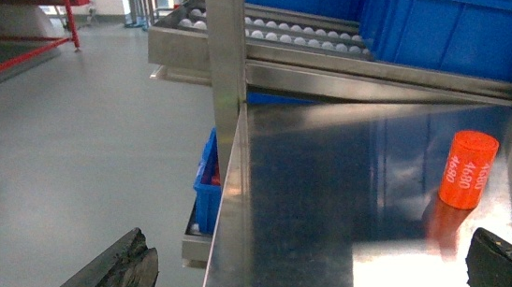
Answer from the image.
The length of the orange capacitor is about 3.7 inches.
